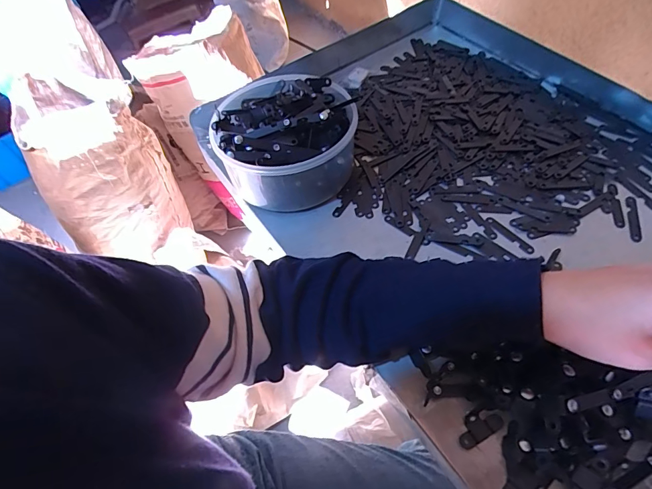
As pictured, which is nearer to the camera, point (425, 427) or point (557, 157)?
point (425, 427)

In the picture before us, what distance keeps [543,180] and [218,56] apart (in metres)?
0.96

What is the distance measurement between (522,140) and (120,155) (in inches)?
36.21

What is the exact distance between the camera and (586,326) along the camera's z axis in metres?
0.22

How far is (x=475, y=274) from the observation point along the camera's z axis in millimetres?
272

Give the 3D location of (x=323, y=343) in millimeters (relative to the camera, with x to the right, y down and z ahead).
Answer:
(-1, 76, 305)

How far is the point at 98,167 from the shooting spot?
963mm

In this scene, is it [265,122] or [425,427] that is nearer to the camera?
[425,427]

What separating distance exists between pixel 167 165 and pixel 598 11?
1.32m

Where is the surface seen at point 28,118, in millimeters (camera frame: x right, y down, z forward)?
(-765, -323, 1030)

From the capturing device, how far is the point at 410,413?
29.9cm

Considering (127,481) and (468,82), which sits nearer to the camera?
(127,481)

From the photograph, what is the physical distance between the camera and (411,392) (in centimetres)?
30.7

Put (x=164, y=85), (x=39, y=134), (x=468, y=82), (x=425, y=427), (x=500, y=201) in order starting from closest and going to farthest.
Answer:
(x=425, y=427)
(x=500, y=201)
(x=468, y=82)
(x=39, y=134)
(x=164, y=85)

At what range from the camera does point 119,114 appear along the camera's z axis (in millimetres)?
953

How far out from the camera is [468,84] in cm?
51.5

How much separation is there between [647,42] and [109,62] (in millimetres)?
1704

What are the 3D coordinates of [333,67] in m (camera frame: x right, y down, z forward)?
(0.011, -0.254, 0.574)

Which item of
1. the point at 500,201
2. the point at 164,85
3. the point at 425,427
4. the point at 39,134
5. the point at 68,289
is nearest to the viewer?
the point at 68,289

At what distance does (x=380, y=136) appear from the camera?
47.6 centimetres

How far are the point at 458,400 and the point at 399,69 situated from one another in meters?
0.44

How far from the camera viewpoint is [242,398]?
3.224ft

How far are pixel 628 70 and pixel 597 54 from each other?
10.6 centimetres
